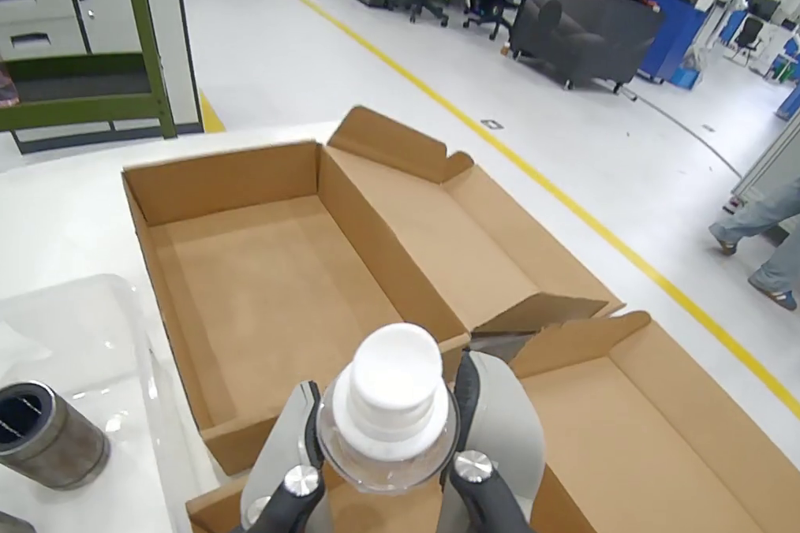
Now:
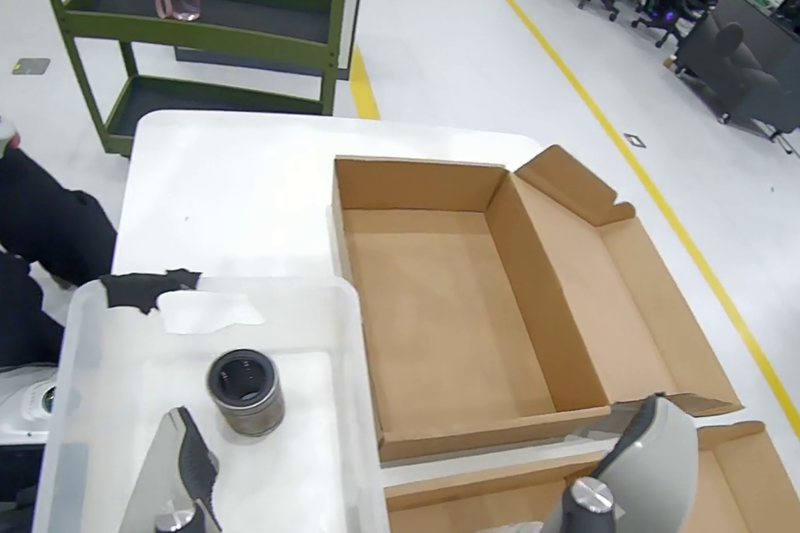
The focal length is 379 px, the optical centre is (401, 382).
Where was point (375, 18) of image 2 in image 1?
[218, 71]
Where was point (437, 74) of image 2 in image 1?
[291, 108]
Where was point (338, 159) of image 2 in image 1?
[125, 171]
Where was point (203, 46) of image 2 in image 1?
[32, 125]
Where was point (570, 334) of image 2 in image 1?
[416, 277]
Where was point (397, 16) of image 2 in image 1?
[239, 65]
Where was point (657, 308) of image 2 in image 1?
[519, 241]
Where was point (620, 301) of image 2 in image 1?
[477, 242]
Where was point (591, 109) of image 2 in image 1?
[446, 107]
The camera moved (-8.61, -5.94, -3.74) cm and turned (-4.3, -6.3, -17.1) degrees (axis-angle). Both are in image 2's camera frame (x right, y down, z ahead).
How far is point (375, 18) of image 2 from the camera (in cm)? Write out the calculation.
Match in image 1: (218, 71)
Lens distortion: too large to triangulate
Estimated depth ~ 192.1 cm
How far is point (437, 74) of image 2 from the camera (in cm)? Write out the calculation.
Match in image 1: (291, 108)
Lens distortion: too large to triangulate
Estimated depth ~ 177.1 cm
